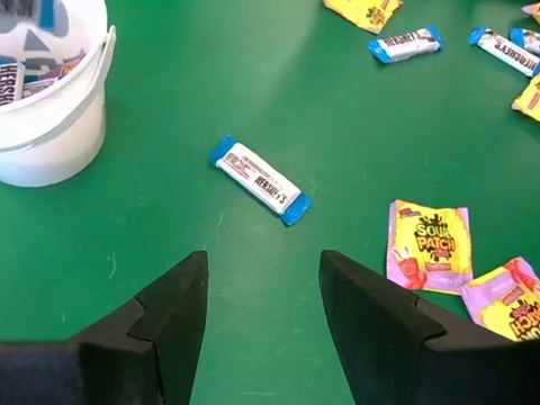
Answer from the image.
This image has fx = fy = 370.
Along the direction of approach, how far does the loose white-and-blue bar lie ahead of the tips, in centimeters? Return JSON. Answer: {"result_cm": 20.5}
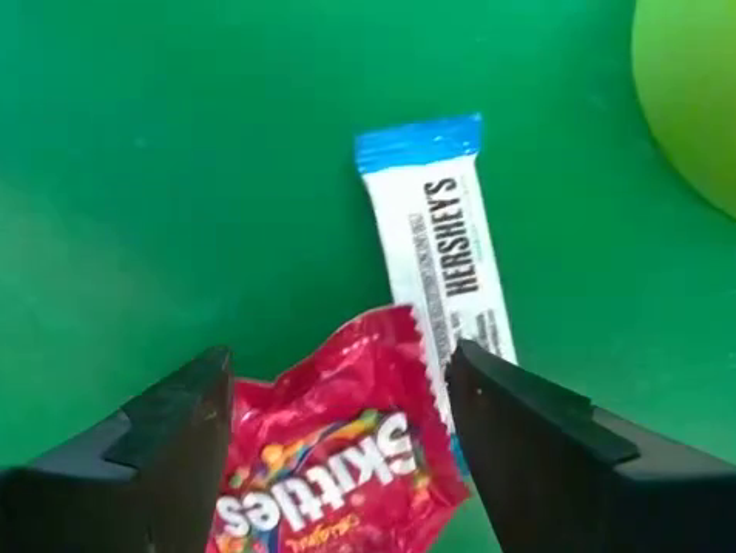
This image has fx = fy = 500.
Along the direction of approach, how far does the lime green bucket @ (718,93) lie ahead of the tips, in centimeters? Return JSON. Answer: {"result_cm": 3.2}
